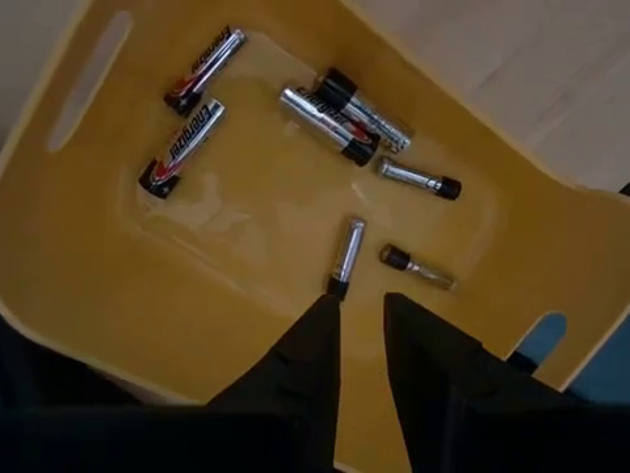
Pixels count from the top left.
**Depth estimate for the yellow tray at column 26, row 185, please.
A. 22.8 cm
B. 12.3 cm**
B. 12.3 cm

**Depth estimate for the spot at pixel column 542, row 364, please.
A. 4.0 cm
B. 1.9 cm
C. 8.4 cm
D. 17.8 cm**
D. 17.8 cm

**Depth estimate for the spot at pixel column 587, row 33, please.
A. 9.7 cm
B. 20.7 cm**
B. 20.7 cm

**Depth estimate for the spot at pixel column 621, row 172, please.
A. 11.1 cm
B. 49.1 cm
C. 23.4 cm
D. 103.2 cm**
C. 23.4 cm

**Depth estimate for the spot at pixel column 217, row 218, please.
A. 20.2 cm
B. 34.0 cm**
A. 20.2 cm

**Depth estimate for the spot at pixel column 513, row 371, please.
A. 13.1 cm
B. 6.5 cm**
B. 6.5 cm

